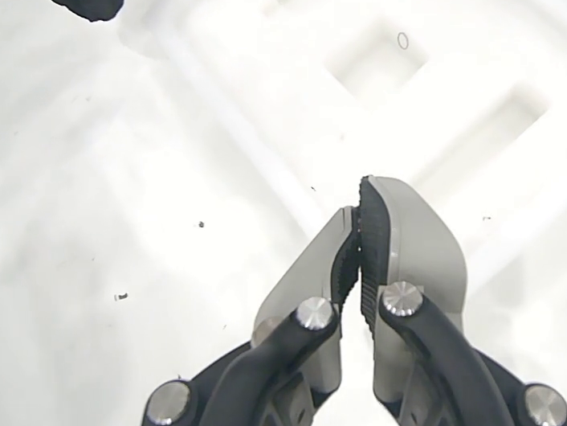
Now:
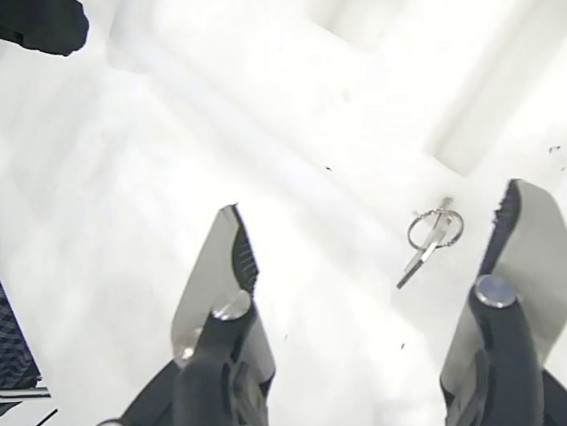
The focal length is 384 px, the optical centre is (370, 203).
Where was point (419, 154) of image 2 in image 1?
hidden
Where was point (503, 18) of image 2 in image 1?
[472, 116]
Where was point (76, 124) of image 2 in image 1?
[62, 81]
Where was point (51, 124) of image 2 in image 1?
[33, 73]
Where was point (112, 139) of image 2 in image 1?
[97, 106]
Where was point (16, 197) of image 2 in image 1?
out of view
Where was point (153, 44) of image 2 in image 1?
[179, 40]
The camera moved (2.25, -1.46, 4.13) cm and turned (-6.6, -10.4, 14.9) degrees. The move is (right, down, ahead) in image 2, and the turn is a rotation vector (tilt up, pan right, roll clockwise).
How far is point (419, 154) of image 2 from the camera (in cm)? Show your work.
In image 1: hidden, so can't triangulate
Depth ≈ 17.3 cm
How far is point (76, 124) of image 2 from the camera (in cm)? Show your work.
In image 1: (62, 81)
Lens distortion: too large to triangulate
Depth ≈ 34.4 cm
